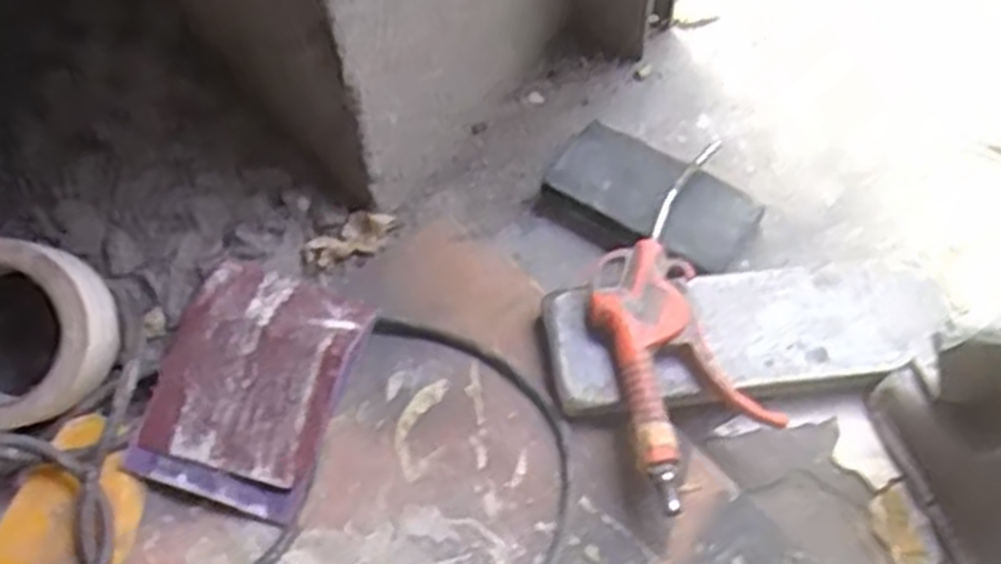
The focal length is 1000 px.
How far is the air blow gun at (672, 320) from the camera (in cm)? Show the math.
Edge pixels: (719, 143), (667, 513)
True size ≈ 22.0 cm
Size in the image = √((719 - 667)² + (513 - 143)²) = 374 px
Depth = focal length × true size / size in the image = 1000 × 22.0 / 374 = 58.8 cm
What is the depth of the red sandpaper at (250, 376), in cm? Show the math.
Edge pixels: (297, 279), (209, 499)
True size ≈ 13.7 cm
Size in the image = √((297 - 209)² + (499 - 279)²) = 237 px
Depth = focal length × true size / size in the image = 1000 × 13.7 / 237 = 57.8 cm
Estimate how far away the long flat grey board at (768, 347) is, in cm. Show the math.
Edge pixels: (550, 355), (947, 314)
True size ≈ 23.7 cm
Size in the image = √((947 - 550)² + (355 - 314)²) = 399 px
Depth = focal length × true size / size in the image = 1000 × 23.7 / 399 = 59.4 cm
